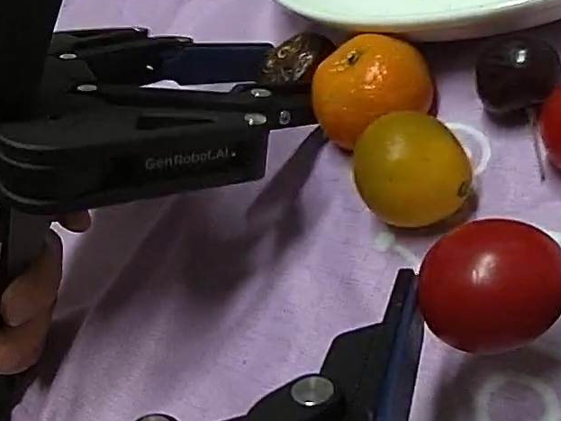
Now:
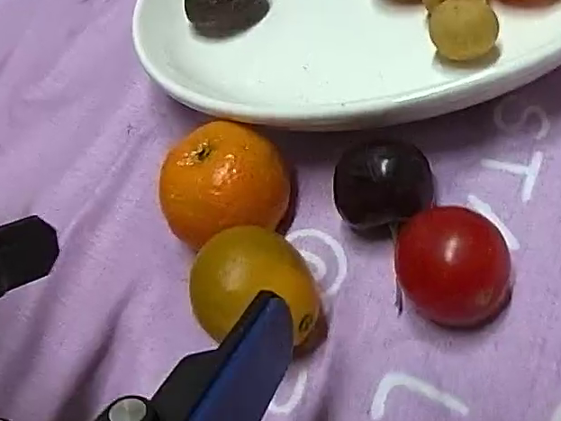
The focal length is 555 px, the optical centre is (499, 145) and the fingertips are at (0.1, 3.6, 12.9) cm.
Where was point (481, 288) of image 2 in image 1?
out of view
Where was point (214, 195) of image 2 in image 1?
[367, 89]
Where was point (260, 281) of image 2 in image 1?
[422, 150]
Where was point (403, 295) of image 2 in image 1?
[545, 163]
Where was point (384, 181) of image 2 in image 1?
[522, 68]
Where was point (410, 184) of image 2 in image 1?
[544, 70]
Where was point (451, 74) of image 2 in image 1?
out of view
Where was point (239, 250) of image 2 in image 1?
[399, 127]
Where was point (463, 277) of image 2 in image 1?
out of view
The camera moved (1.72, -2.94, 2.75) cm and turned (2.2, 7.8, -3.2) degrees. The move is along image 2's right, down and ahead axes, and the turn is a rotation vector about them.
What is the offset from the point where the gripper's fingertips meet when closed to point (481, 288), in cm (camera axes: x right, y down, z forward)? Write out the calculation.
Same point in image 1: out of view, so can't triangulate
Estimated depth ~ 13.5 cm
Right of the camera = (x - centre x) * depth / focal length = (481 - 499) * 13.5 / 555 = -0.4 cm
Down from the camera = (y - centre y) * depth / focal length = (288 - 145) * 13.5 / 555 = 3.5 cm
From the fingertips = (right, down, depth) - fingertips = (-0.4, 3.5, 13.5) - (0.1, 3.6, 12.9) = (-0.5, -0.1, 0.6) cm
Between the fingers? maybe
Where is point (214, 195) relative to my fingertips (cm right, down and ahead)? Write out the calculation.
Same point in image 1: (367, 89)
Lens distortion: significant, but it mostly cancels in the depth
Without the rotation = (367, 89) rotated by (-2.2, -7.8, 3.2) degrees = (288, 99)
Disparity in y = 99 - 195 = -96 px
Pixels from centre = 99 - 145 = -46 px
Depth = (focal length * move down - pixels from centre * move ahead) / disparity = (555 * (-2.94) - (-46) * 2.75) / (-96) = (-1631.7 - (-126.5)) / (-96) = -1505.2 / (-96) = 15.7 cm
Right of the camera ~ -9.0 cm
Down from the camera ~ 1.5 cm
From the fingertips = (right, down, depth) - fingertips = (-9.0, 1.5, 15.7) - (0.1, 3.6, 12.9) = (-9.1, -2.1, 2.8) cm
Between the fingers? no
